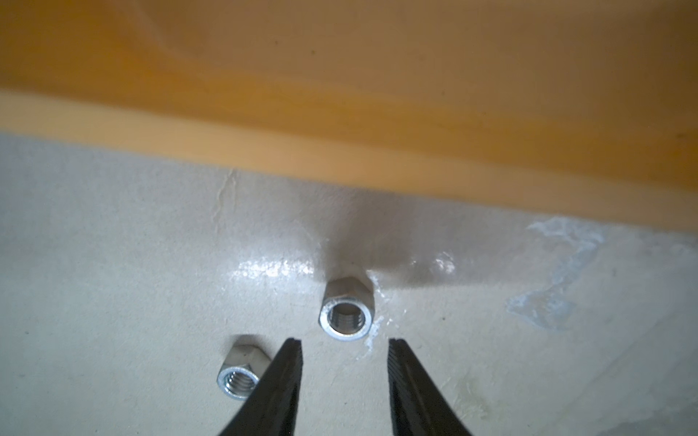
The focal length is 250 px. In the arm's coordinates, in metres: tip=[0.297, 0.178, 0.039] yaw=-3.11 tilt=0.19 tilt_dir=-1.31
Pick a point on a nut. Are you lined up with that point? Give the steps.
Nut: pixel (346, 315)
Going straight down, the gripper lands at: (348, 314)
Offset right in the picture ~ -0.001 m
Offset up in the picture ~ -0.003 m
Picture right, in the arm's axes = (cos(yaw), sin(yaw)) = (cos(-3.11), sin(-3.11)) = (-1.000, -0.032)
Picture up, in the arm's axes = (-sin(yaw), cos(yaw)) = (0.032, -1.000)
Move = offset right * picture right + offset up * picture up = -0.001 * (-1.000, -0.032) + (-0.003) * (0.032, -1.000) = (0.001, 0.003) m
Target = tip + move = (0.297, 0.178) + (0.001, 0.003) = (0.298, 0.181) m
Distance to move = sqrt(0.001**2 + 0.003**2) = 0.003 m
Lined up (within 0.02 m)? 0.003 < 0.02, so yes
